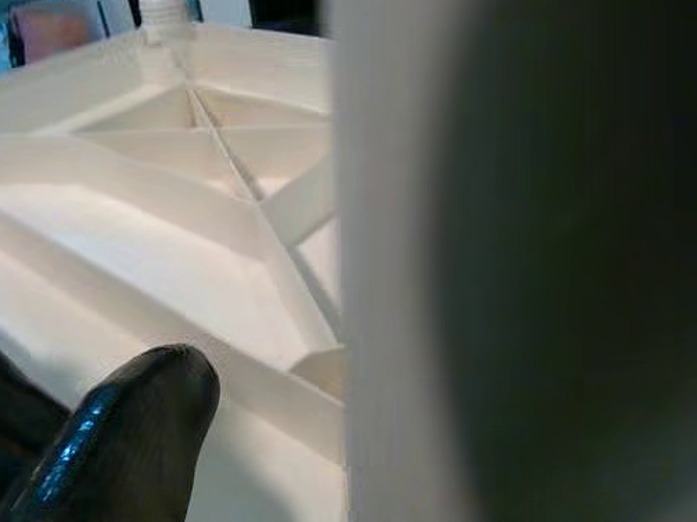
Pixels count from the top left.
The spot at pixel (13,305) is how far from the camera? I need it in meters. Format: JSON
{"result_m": 0.246}
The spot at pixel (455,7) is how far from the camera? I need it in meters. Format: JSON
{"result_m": 0.113}
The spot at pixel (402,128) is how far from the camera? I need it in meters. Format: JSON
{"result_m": 0.135}
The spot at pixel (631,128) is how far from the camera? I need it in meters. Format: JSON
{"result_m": 0.099}
